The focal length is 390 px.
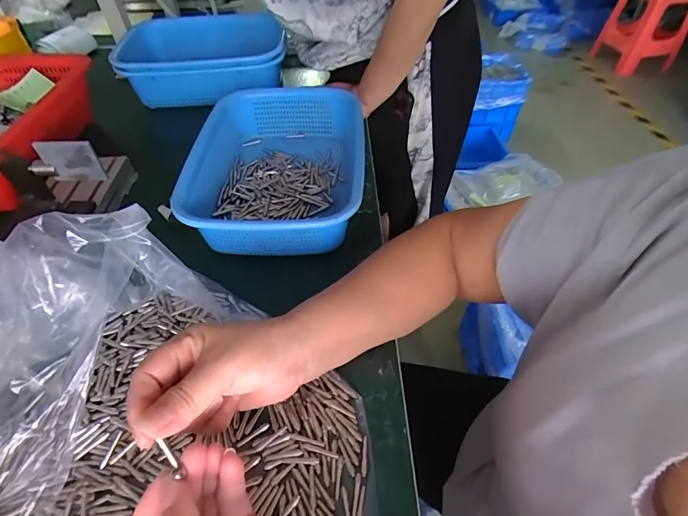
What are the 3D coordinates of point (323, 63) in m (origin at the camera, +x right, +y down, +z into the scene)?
(-0.034, -0.321, 0.631)

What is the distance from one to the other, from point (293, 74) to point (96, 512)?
775mm

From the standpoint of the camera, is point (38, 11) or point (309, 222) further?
point (38, 11)

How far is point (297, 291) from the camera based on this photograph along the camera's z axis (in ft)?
1.557

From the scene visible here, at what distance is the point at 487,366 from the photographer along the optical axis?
3.026 feet

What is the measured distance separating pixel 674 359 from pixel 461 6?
0.541m

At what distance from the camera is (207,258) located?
17.60 inches

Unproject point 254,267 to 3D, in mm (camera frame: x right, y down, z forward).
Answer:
(-107, 12, 458)

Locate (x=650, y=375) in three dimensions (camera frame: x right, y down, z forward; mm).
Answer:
(153, 59, 194)

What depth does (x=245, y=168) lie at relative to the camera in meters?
0.556

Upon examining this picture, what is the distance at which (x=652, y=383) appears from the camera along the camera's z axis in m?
0.192

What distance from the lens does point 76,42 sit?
32.92 inches

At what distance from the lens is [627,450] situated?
0.196m

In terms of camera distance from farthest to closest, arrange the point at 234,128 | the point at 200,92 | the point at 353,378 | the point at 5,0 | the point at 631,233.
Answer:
the point at 5,0 → the point at 200,92 → the point at 234,128 → the point at 353,378 → the point at 631,233

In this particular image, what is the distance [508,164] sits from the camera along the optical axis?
141.9 cm

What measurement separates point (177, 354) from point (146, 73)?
565 mm

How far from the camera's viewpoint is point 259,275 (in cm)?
46.3

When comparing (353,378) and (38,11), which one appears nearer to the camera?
(353,378)

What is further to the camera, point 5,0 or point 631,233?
point 5,0

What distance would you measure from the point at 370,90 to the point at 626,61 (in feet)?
7.252

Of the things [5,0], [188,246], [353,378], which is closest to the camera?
[353,378]

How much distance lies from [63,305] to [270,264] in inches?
7.97

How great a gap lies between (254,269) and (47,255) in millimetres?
198
